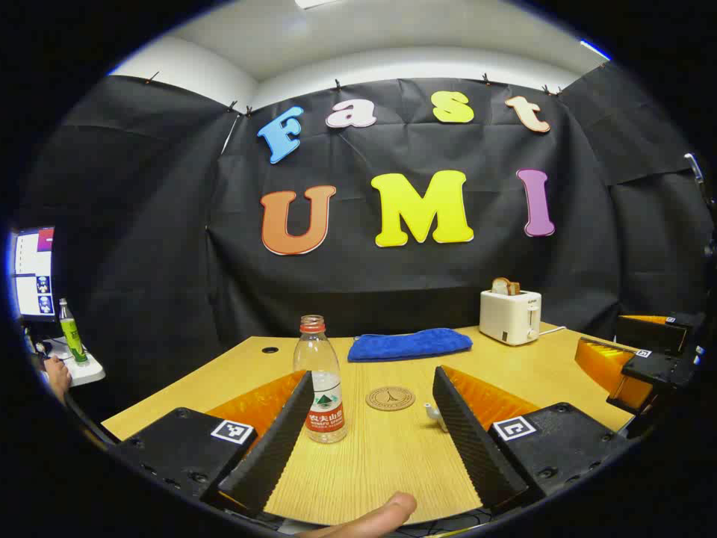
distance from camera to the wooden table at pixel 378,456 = 8.3in
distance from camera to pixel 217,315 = 32.3in
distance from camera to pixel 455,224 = 29.5in
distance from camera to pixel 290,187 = 33.5in
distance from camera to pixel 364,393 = 15.4in
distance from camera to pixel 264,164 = 34.2in
